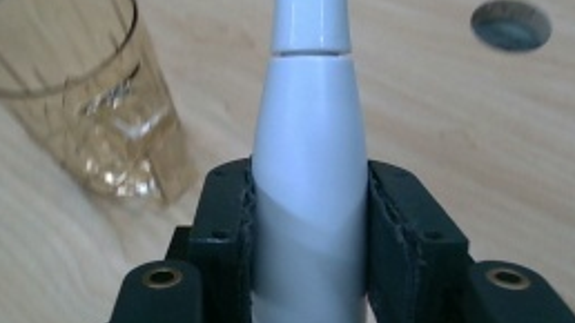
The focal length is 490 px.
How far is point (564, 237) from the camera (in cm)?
24.3
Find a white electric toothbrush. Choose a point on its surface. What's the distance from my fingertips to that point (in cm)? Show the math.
Where the fingertips would meet: at (304, 197), depth ~ 11.2 cm
White electric toothbrush: at (308, 159), depth ~ 8.8 cm
Forward = object depth - fingertip depth = 8.8 - 11.2 = -2.4 cm
Right of the fingertips ~ -0.1 cm
Down from the fingertips ~ -0.8 cm
Total distance = sqrt(forward**2 + right**2 + down**2) = sqrt((-2.4)**2 + (-0.1)**2 + (-0.8)**2) = 2.5 cm
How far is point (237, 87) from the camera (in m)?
0.314
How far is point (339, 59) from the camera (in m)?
0.089
